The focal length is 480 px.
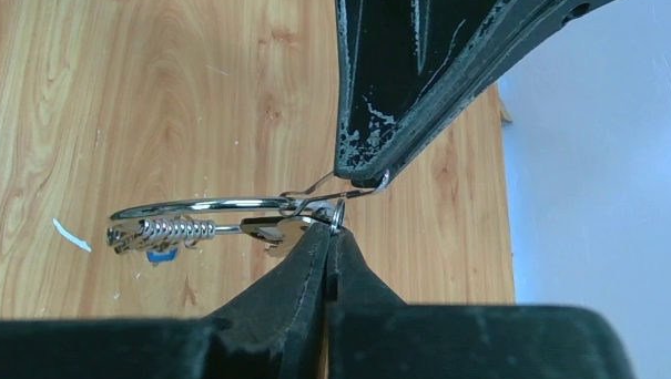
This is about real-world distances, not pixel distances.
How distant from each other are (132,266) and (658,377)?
2.003 ft

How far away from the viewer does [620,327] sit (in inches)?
23.97

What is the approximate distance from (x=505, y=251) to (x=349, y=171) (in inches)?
24.95

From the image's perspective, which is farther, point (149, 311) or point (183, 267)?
point (183, 267)

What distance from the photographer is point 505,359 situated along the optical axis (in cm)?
3.2

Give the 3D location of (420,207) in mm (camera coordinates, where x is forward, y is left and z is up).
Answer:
(603, -109, -23)

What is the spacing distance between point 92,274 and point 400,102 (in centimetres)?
30.9

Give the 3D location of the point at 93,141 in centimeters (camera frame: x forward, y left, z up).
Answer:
(37.0, 18.6, 3.7)

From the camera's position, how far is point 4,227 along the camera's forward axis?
0.325 m

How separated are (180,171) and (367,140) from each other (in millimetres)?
310

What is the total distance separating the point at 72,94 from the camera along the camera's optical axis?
1.202 feet

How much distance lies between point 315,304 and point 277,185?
38.5cm

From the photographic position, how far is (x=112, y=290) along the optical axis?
14.17 inches

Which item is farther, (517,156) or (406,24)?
(517,156)

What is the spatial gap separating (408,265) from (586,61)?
421 mm

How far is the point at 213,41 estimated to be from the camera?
0.454 m

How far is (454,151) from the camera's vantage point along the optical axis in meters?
0.673

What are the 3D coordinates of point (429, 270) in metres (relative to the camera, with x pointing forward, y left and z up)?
(0.593, -0.118, -0.102)

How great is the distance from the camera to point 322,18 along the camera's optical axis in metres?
0.553

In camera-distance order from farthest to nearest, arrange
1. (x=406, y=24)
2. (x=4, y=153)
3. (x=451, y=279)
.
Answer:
(x=451, y=279)
(x=4, y=153)
(x=406, y=24)

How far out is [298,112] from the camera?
50.5cm

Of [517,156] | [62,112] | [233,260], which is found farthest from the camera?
[517,156]
